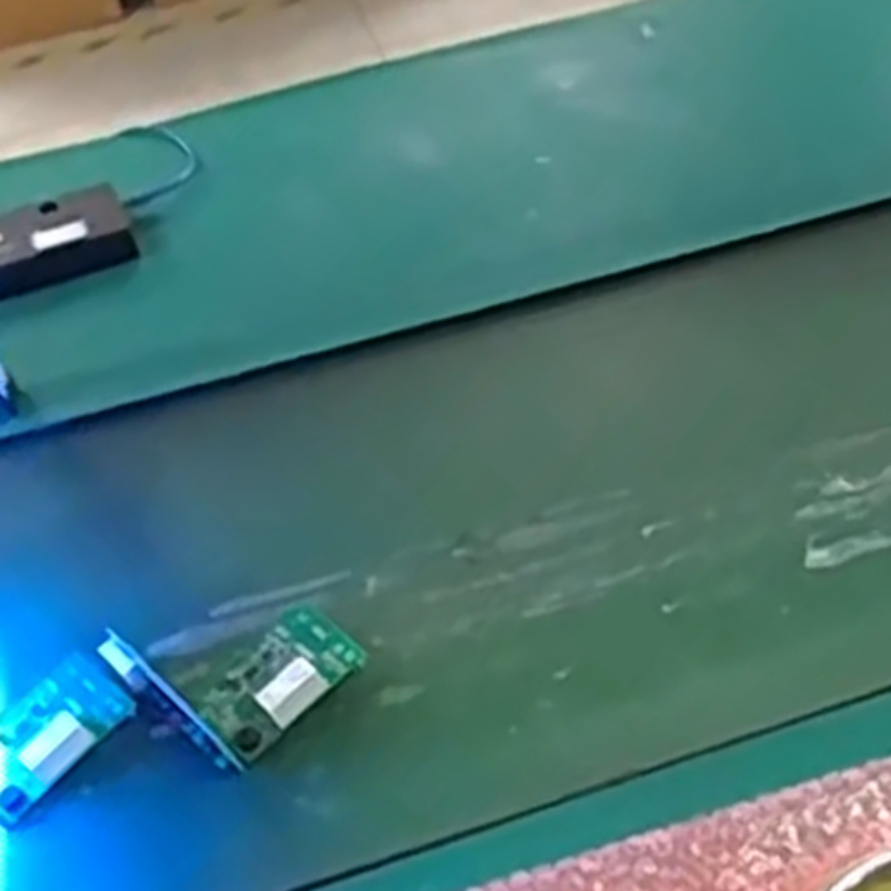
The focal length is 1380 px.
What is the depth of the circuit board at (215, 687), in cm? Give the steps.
Edges: (176, 727), (311, 607)
Actual span ≈ 8.9 cm
Span in pixels = sqrt((311 - 176)^2 + (727 - 607)^2) = 181 px
Depth = focal length * actual span / span in pixels = 1380 * 8.9 / 181 = 67.9 cm
